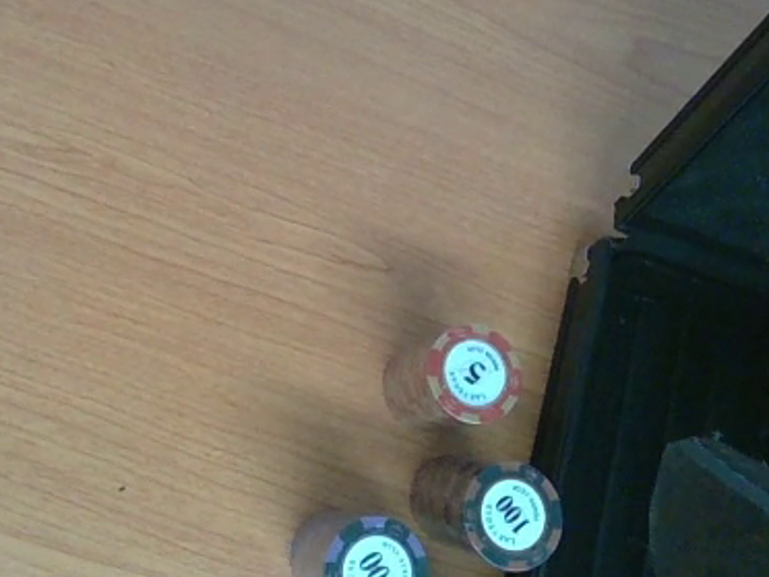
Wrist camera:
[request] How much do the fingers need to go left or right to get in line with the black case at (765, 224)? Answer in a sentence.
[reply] Seen from the wrist camera, the black case is offset from the fingertips by 22 cm right.
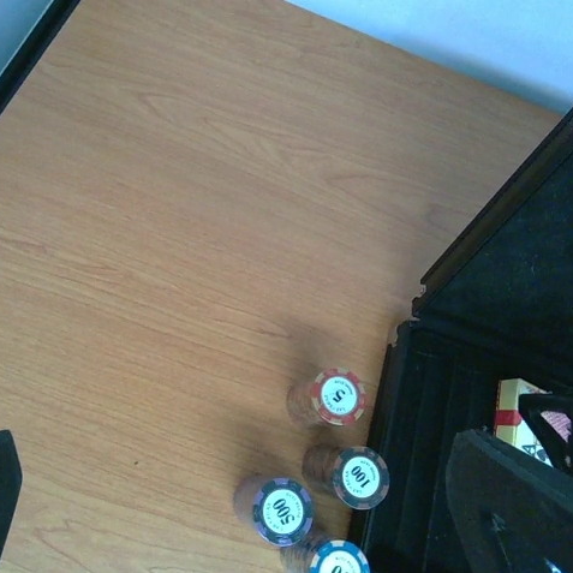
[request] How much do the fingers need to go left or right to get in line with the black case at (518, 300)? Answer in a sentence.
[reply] Seen from the wrist camera, the black case is offset from the fingertips by 22 cm right.
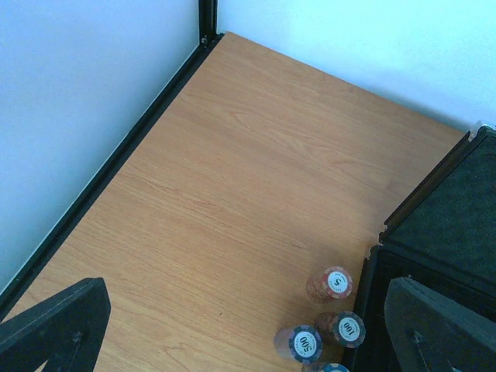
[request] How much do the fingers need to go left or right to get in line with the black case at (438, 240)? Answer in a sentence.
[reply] Seen from the wrist camera, the black case is offset from the fingertips by 27 cm right.
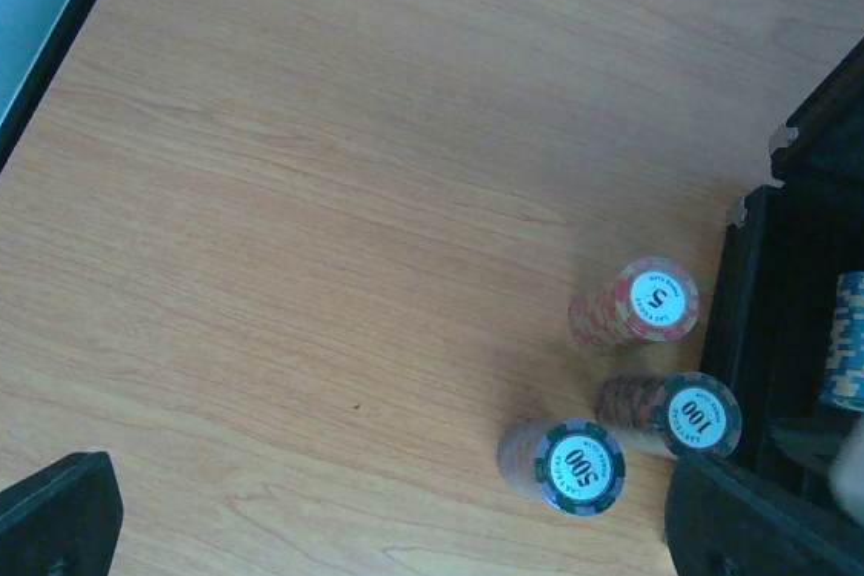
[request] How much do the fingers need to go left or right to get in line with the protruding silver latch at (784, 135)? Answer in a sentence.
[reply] Seen from the wrist camera, the protruding silver latch at (784, 135) is offset from the fingertips by 21 cm right.
